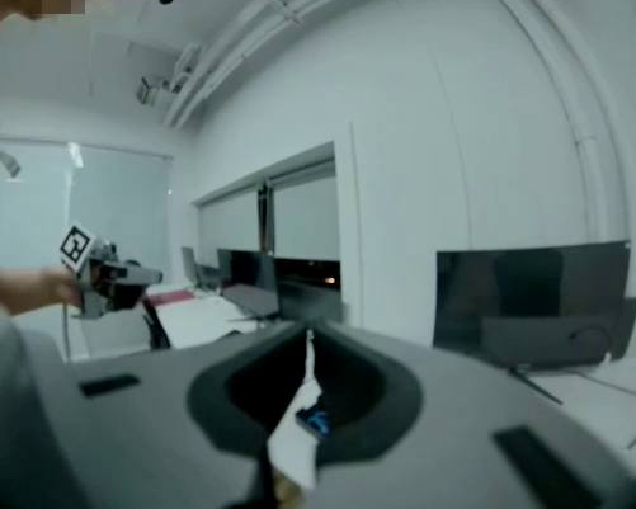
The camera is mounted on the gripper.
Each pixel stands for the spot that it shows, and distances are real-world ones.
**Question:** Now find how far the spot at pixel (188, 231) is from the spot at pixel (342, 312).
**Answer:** 2276 millimeters.

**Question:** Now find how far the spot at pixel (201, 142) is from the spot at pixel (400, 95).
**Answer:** 2400 millimeters.

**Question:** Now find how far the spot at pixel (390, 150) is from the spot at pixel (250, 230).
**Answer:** 1289 millimeters.

